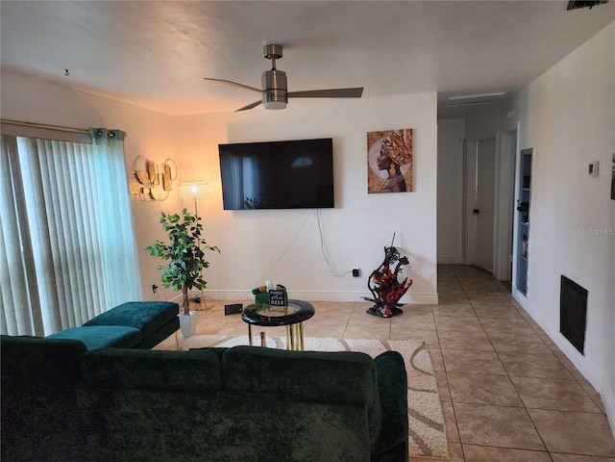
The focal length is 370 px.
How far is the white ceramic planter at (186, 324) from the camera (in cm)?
379.5
